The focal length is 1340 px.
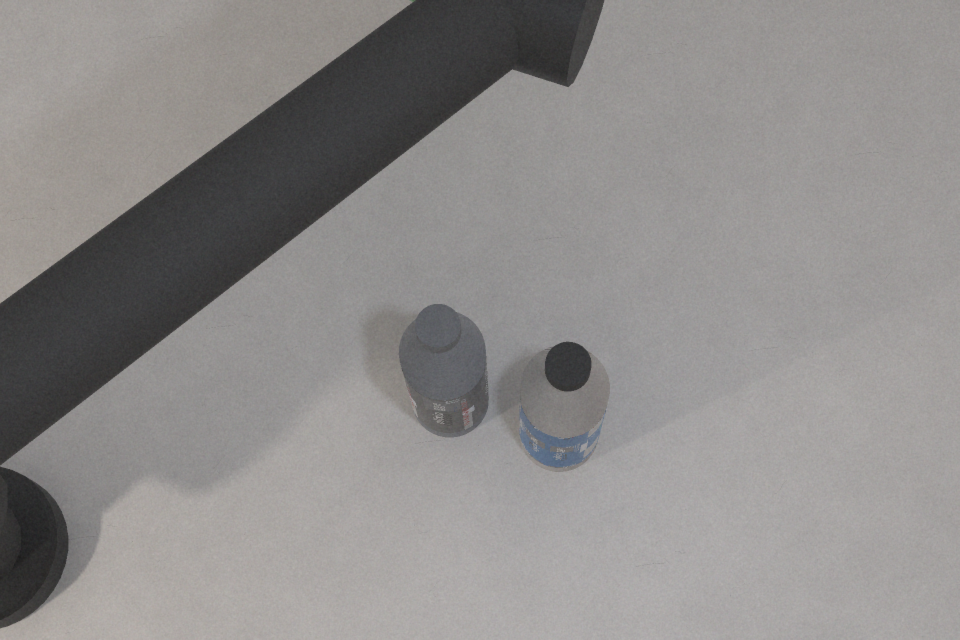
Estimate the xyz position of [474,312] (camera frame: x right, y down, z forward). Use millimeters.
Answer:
(-4, -6, 1080)

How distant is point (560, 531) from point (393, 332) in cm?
20.7

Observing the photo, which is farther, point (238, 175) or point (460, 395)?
point (460, 395)

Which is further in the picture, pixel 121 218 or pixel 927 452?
pixel 927 452

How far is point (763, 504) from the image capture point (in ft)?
3.366

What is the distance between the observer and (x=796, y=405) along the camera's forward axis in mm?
1050

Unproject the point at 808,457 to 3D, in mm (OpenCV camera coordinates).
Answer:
(253, 106, 1037)

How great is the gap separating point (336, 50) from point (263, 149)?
0.408 metres

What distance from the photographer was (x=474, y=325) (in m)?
0.935

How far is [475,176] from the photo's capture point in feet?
3.668

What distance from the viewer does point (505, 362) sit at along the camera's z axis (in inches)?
41.98

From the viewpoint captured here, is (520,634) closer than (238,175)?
No

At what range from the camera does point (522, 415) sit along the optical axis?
3.127ft

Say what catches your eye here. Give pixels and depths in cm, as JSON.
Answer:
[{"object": "bottle", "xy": [445, 371], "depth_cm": 90.8}]

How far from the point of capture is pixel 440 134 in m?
1.131

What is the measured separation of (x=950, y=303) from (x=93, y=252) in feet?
2.216

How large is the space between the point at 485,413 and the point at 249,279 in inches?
8.80

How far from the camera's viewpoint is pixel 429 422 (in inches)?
40.01
